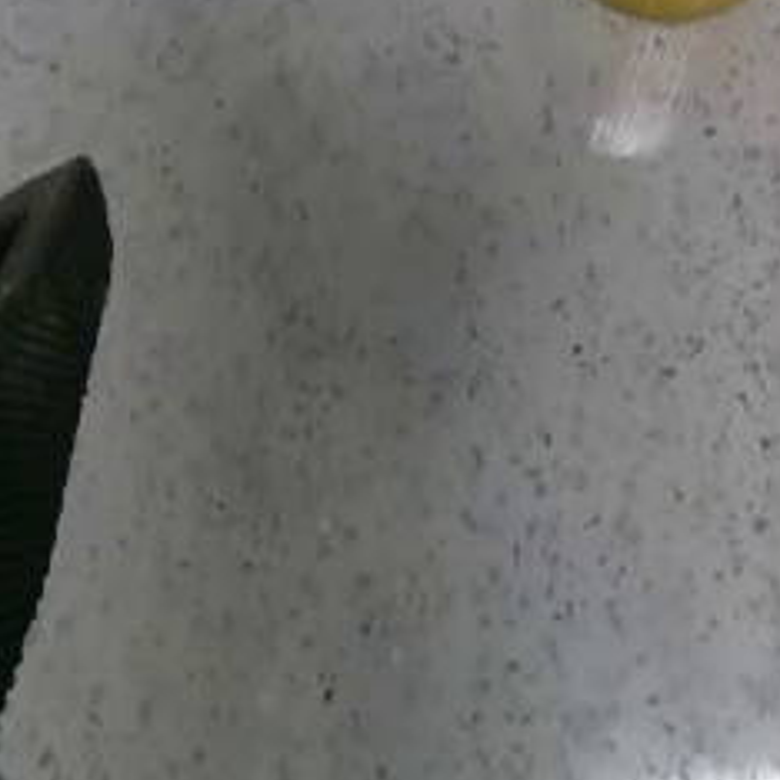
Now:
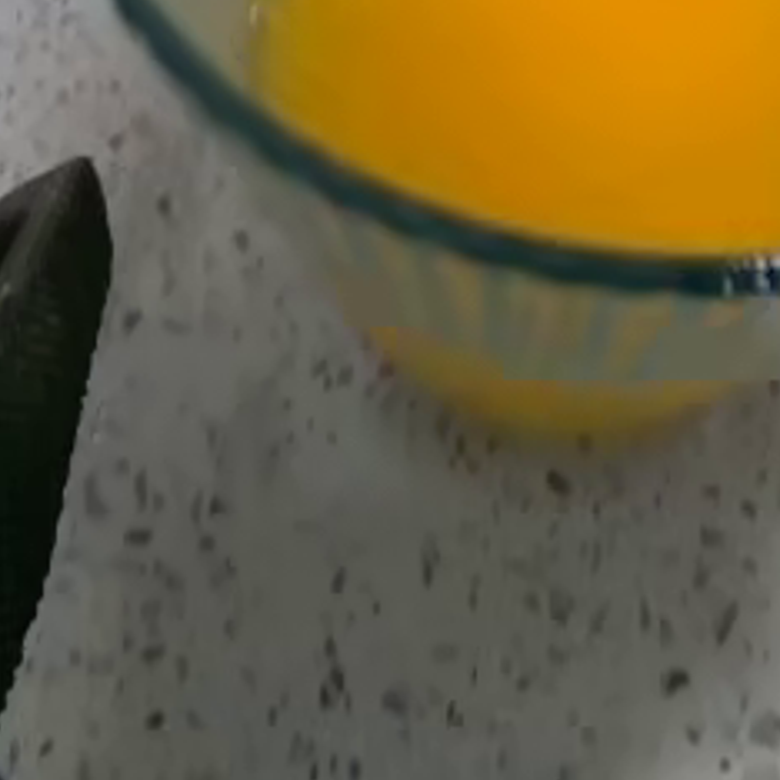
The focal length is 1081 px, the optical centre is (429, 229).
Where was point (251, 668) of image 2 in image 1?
[509, 118]
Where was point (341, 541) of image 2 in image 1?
[553, 65]
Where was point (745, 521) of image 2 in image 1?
[749, 65]
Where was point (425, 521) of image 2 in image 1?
[593, 58]
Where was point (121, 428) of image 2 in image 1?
[443, 10]
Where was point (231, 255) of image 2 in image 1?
out of view
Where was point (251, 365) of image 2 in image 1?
out of view
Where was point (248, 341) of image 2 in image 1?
out of view
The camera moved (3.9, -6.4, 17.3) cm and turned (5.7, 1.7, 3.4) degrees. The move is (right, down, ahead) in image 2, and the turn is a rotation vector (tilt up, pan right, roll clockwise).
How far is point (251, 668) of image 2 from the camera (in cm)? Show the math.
Match in image 1: (509, 118)
Lens distortion: small
Without the rotation = (509, 118) rotated by (-5.7, -1.7, -3.4) degrees = (473, 222)
Shift in y = 222 − 668 = -446 px
Pixels from centre = 222 − 229 = -7 px
Depth = (focal length × move down − pixels from centre × move ahead) / shift = (1081 × (-6.4) − (-7) × 17.3) / (-446) = (-6918.4 − (-121.1)) / (-446) = -6797.3 / (-446) = 15.2 cm
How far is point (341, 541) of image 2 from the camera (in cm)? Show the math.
Match in image 1: (553, 65)
Lens distortion: small
Without the rotation = (553, 65) rotated by (-5.7, -1.7, -3.4) degrees = (513, 168)
Shift in y = 168 − 541 = -373 px
Pixels from centre = 168 − 229 = -61 px
Depth = (focal length × move down − pixels from centre × move ahead) / shift = (1081 × (-6.4) − (-61) × 17.3) / (-373) = (-6918.4 − (-1055.3)) / (-373) = -5863.1 / (-373) = 15.7 cm
